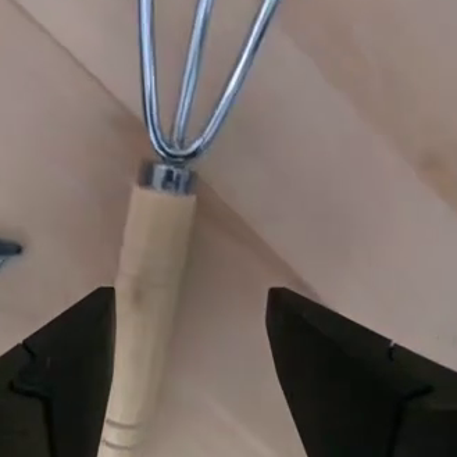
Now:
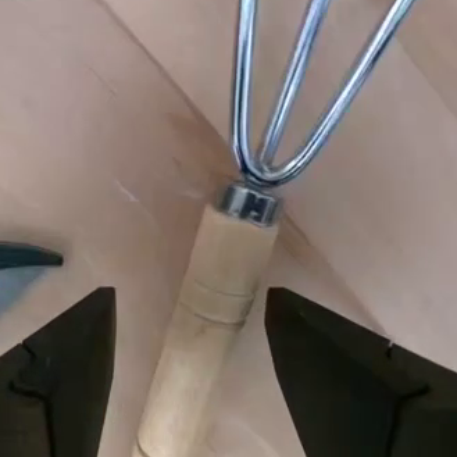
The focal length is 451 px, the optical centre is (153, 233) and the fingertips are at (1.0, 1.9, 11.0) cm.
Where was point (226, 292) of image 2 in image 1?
[156, 257]
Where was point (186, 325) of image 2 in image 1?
[126, 292]
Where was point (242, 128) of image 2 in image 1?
[155, 113]
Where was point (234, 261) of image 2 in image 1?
[161, 229]
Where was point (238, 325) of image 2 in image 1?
[169, 287]
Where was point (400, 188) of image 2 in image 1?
[304, 157]
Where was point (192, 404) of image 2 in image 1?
[139, 365]
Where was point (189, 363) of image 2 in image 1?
[132, 326]
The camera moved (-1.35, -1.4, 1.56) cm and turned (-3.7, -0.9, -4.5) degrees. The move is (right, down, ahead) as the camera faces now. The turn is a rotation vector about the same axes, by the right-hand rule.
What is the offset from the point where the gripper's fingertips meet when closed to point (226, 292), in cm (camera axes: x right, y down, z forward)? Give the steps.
Same point in image 1: (156, 257)
Lens distortion: small
With the camera's turn undone = (156, 257) rotated by (3.7, 0.9, 4.5) degrees = (162, 228)
Disparity in x = 162 - 226 = -64 px
Pixels from centre = 162 - 153 = 9 px
Depth = (focal length × move right - pixels from centre × move ahead) / disparity = (451 × (-1.35) - 9 × 1.56) / (-64) = (-608.85 - 14.04) / (-64) = -622.89 / (-64) = 9.7 cm
Right of the camera = (x - centre x) × depth / focal length = (226 - 153) × 9.7 / 451 = 1.6 cm
Down from the camera = (y - centre y) × depth / focal length = (292 - 233) × 9.7 / 451 = 1.3 cm
From the fingertips = (right, down, depth) - fingertips = (1.6, 1.3, 9.7) - (1.0, 1.9, 11.0) = (0.6, -0.6, -1.3) cm
Between the fingers? maybe
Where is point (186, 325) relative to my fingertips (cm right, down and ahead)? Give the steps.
Same point in image 1: (126, 292)
Lens distortion: small
With the camera's turn undone = (126, 292) rotated by (3.7, 0.9, 4.5) degrees = (130, 261)
Disparity in y = 261 - 325 = -64 px
Pixels from centre = 261 - 233 = 28 px
Depth = (focal length × move down - pixels from centre × move ahead) / disparity = (451 × (-1.4) - 28 × 1.56) / (-64) = (-631.4 - 43.68) / (-64) = -675.08 / (-64) = 10.5 cm
Right of the camera = (x - centre x) × depth / focal length = (186 - 153) × 10.5 / 451 = 0.8 cm
Down from the camera = (y - centre y) × depth / focal length = (325 - 233) × 10.5 / 451 = 2.1 cm
From the fingertips = (right, down, depth) - fingertips = (0.8, 2.1, 10.5) - (1.0, 1.9, 11.0) = (-0.2, 0.2, -0.5) cm
Between the fingers? yes
